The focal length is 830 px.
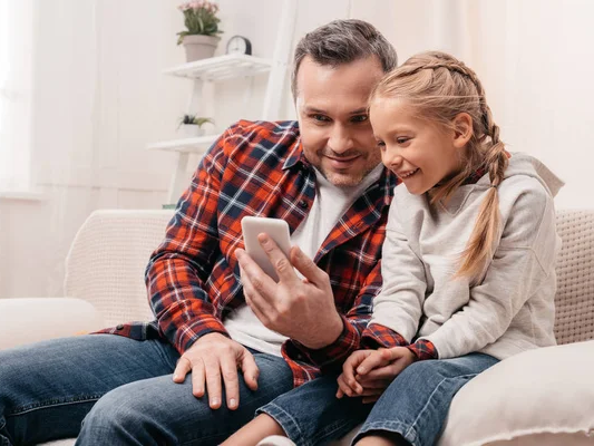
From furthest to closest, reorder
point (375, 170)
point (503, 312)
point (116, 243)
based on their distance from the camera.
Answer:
1. point (116, 243)
2. point (375, 170)
3. point (503, 312)

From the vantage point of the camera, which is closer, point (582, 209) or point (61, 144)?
point (582, 209)

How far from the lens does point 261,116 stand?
342 centimetres

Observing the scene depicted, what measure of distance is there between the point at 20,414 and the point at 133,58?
2445mm

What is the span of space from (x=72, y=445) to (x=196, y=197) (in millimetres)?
483

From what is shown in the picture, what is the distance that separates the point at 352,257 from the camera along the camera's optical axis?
136 cm

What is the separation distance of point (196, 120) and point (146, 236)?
5.20 feet

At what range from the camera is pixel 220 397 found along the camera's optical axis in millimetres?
1106

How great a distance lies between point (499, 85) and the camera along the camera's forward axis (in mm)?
2339

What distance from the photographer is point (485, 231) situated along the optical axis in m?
1.17

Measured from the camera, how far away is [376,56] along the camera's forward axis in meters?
1.39

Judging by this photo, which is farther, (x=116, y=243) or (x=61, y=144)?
(x=61, y=144)

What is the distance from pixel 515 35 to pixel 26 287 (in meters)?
1.96

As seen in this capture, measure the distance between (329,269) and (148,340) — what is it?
0.33m

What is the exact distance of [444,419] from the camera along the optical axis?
3.31 ft

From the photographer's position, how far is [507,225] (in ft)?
3.93

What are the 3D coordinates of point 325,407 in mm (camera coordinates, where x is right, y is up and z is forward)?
(39, -248, 1117)

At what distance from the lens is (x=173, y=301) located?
136 centimetres

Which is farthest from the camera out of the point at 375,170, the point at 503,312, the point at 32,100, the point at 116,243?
the point at 32,100

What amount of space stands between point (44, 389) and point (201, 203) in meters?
0.42

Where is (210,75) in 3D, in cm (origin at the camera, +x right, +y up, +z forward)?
(-36, 61, 343)

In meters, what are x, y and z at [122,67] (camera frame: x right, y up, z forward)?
(-0.71, 0.63, 3.39)
